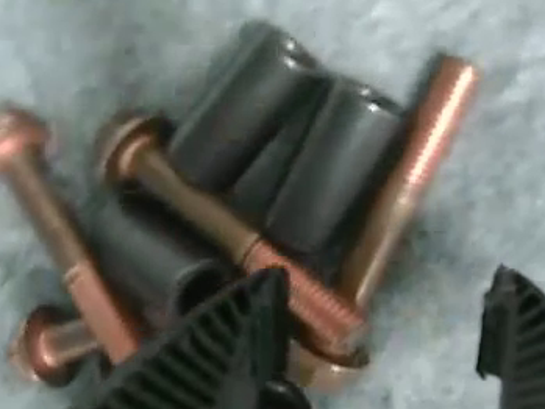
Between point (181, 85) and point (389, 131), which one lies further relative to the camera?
point (181, 85)

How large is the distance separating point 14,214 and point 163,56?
0.06 meters

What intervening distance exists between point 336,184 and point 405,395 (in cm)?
4.9

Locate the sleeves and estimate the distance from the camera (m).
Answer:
(345, 158), 0.143 m

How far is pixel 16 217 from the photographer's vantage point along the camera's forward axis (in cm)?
19.8

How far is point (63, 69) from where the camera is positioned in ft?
0.60

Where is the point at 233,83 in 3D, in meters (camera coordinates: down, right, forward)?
(-0.025, -0.008, 0.147)

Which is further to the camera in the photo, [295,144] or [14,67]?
[14,67]

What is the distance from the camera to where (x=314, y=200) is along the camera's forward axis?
14.5 cm

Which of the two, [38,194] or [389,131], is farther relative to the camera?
[38,194]

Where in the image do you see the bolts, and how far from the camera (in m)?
(214, 211), 0.156 m

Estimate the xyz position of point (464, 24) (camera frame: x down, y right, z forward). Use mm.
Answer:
(-36, 38, 136)

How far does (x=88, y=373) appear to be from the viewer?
193mm

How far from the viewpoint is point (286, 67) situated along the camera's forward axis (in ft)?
0.47

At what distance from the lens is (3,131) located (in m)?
0.18

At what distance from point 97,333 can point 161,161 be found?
43 mm

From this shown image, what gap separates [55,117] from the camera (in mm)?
188

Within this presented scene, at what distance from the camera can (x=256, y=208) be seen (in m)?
0.16

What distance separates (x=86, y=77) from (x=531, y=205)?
0.11m
